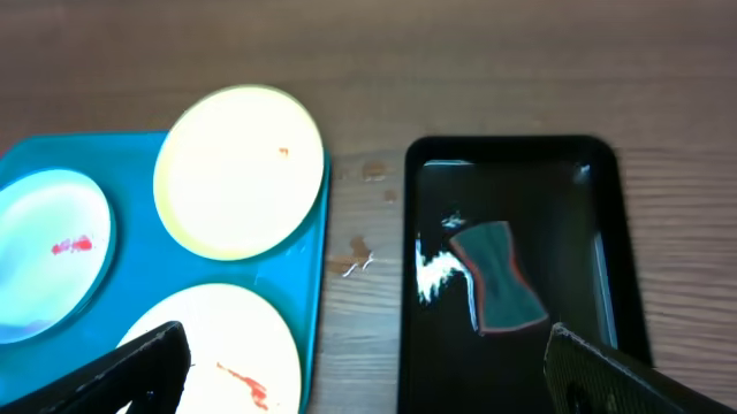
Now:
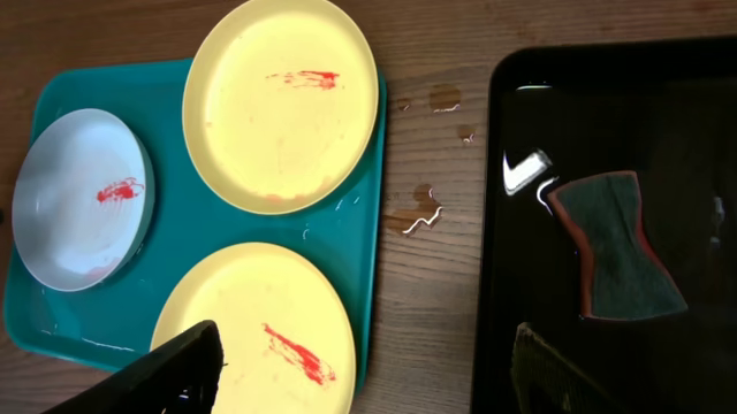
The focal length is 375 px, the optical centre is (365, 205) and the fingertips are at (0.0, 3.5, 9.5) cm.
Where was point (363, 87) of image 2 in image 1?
[311, 159]
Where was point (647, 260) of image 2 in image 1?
[518, 282]
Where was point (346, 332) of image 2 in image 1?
[292, 360]
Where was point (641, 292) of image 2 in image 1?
[516, 306]
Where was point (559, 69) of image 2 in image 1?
[453, 151]
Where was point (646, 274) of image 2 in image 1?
[518, 292]
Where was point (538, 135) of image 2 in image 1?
[441, 197]
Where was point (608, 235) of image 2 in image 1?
[490, 266]
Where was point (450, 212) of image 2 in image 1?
[379, 256]
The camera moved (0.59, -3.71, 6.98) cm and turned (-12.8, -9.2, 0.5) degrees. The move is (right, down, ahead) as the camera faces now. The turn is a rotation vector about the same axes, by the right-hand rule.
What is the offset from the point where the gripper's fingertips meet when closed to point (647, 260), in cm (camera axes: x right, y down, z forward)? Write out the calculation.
In image 1: (518, 282)
Lens distortion: small
Without the rotation = (518, 282) rotated by (12.8, 9.2, -0.5) degrees = (590, 198)
Shift in y = 198 - 260 = -62 px
Pixels from centre = 198 - 205 = -7 px
Depth = (focal length · move down - pixels from centre · move ahead) / shift = (375 · (-3.71) - (-7) · 6.98) / (-62) = (-1391.25 - (-48.86)) / (-62) = -1342.39 / (-62) = 21.7 cm
Right of the camera ≈ 16.6 cm
Down from the camera ≈ 3.2 cm
From the fingertips = (right, down, depth) - fingertips = (16.6, 3.2, 21.7) - (0.0, 3.5, 9.5) = (16.6, -0.3, 12.2) cm
Would closing now pinch that exact spot? no
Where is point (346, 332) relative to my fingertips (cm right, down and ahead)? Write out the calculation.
In image 1: (292, 360)
Lens distortion: small
Without the rotation = (292, 360) rotated by (12.8, 9.2, -0.5) degrees = (357, 267)
Shift in y = 267 - 332 = -65 px
Pixels from centre = 267 - 205 = 62 px
Depth = (focal length · move down - pixels from centre · move ahead) / shift = (375 · (-3.71) - 62 · 6.98) / (-65) = (-1391.25 - 432.76) / (-65) = -1824.01 / (-65) = 28.1 cm
Right of the camera = (x - centre x) · depth / focal length = (346 - 365) · 28.1 / 375 = -1.4 cm
Down from the camera = (y - centre y) · depth / focal length = (332 - 205) · 28.1 / 375 = 9.5 cm
From the fingertips = (right, down, depth) - fingertips = (-1.4, 9.5, 28.1) - (0.0, 3.5, 9.5) = (-1.4, 6.0, 18.6) cm
Would closing now pinch that exact spot? no
